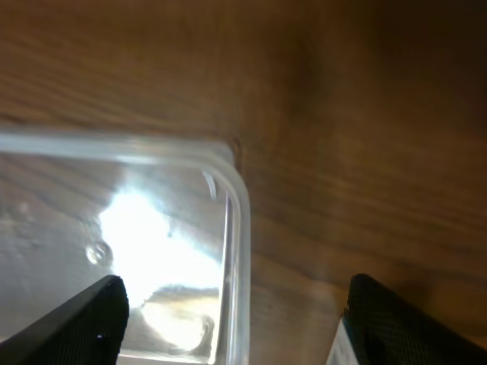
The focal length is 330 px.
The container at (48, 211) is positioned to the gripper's left.
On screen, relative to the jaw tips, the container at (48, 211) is higher.
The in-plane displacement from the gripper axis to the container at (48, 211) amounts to 12.1 cm left and 3.6 cm down.
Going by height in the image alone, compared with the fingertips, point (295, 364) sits lower.
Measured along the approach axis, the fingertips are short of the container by 11.4 cm.
